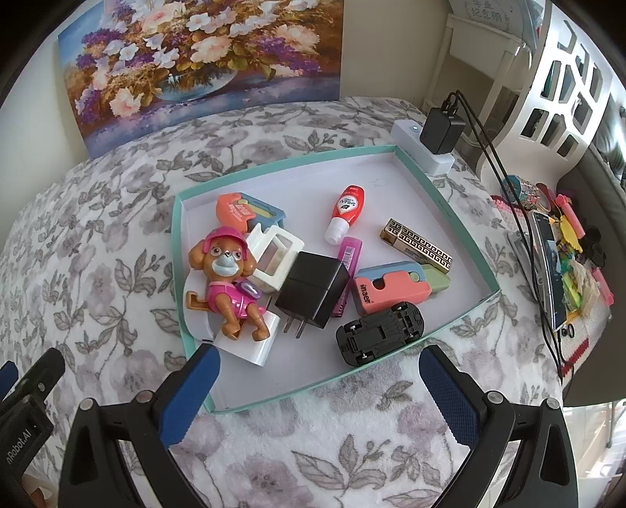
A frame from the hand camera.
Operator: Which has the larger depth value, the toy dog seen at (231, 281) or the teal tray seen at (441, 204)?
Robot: The teal tray
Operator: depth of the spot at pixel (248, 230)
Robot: 21.0 cm
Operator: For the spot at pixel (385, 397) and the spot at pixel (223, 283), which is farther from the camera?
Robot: The spot at pixel (385, 397)
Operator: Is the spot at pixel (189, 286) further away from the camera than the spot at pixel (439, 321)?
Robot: Nope
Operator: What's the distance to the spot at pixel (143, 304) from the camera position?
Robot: 20.6 cm
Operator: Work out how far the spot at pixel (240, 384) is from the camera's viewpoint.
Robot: 18.1 cm
